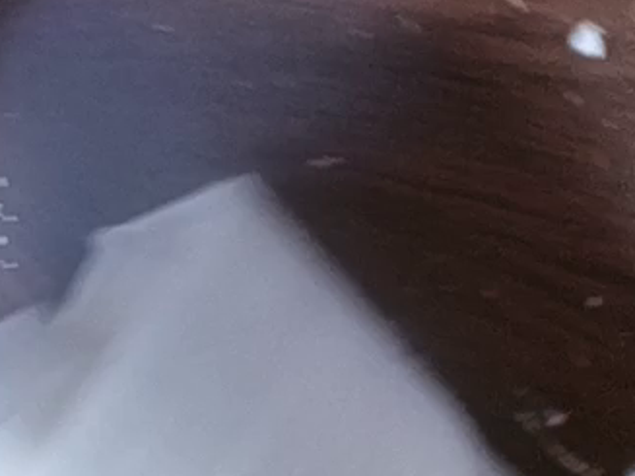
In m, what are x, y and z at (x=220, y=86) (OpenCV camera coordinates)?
(-0.015, -0.024, 0.101)

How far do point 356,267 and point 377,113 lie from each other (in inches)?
0.81

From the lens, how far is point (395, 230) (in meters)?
0.083

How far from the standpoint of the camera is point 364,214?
0.086 meters

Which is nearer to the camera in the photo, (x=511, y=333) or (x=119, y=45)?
(x=511, y=333)

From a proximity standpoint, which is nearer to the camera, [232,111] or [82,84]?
[232,111]

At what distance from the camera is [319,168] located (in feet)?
0.295

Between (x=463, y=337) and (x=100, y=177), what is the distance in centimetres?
8.8

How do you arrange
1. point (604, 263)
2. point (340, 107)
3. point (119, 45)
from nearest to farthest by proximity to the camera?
point (604, 263)
point (340, 107)
point (119, 45)

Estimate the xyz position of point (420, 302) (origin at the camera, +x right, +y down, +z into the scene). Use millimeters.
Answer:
(13, 8, 82)

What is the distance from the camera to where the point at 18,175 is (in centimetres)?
16.8

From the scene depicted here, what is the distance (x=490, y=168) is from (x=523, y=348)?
0.067 feet

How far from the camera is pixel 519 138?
69mm

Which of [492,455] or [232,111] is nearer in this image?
[492,455]

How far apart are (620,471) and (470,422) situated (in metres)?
0.020

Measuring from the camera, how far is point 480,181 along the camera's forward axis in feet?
0.239

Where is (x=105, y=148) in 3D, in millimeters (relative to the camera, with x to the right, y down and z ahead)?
(-43, -19, 130)

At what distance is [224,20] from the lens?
0.098 m

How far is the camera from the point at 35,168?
0.158 m

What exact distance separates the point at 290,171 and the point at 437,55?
0.029m

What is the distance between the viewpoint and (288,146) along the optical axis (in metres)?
0.093

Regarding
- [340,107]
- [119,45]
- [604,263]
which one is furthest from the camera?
[119,45]
